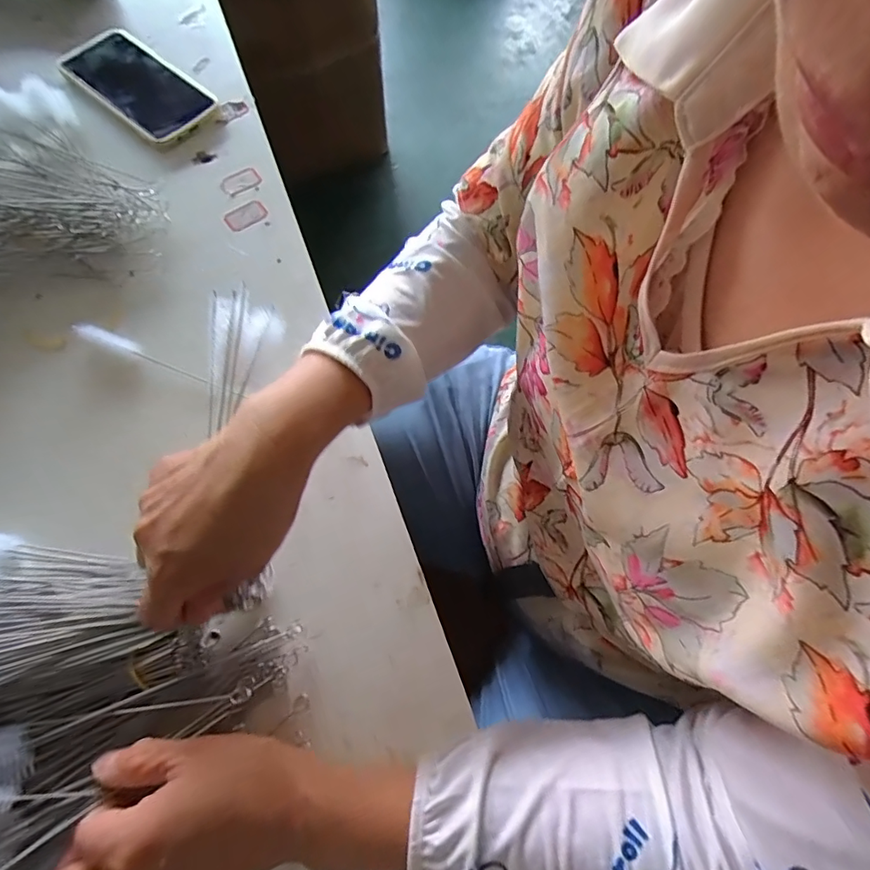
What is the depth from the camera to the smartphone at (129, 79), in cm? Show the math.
Edge pixels: (84, 43), (193, 129)
Real size across the view ≈ 13.8 cm
Apparent size = √((193 - 84)² + (129 - 43)²) = 139 px
Focal length ≈ 490 px
Depth = focal length · real size / apparent size = 490 · 13.8 / 139 = 48.6 cm
